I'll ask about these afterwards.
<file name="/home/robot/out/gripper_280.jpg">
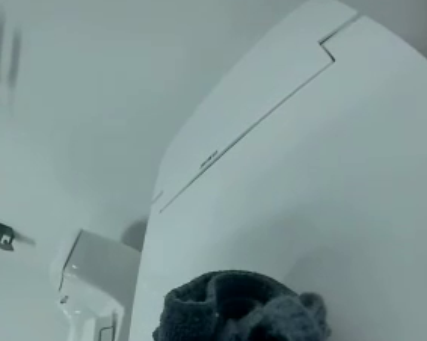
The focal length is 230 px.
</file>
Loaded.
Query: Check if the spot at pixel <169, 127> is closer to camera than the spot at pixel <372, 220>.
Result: no
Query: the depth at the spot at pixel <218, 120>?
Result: approx. 32.6 centimetres
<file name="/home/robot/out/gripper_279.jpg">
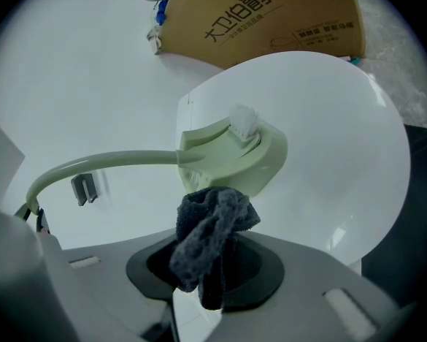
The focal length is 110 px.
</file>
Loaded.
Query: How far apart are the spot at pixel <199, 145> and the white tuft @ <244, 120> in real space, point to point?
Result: approx. 6.6 centimetres
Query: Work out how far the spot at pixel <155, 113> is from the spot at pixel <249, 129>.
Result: approx. 62.8 centimetres
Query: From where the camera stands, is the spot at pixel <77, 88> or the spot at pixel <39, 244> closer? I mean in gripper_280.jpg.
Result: the spot at pixel <77, 88>
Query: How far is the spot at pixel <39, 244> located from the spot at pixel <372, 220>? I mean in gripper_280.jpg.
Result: approx. 167.3 centimetres
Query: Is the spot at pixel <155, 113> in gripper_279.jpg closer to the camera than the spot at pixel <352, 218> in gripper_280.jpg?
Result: no
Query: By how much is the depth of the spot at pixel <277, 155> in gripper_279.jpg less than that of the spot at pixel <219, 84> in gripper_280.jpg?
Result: 28.4 centimetres
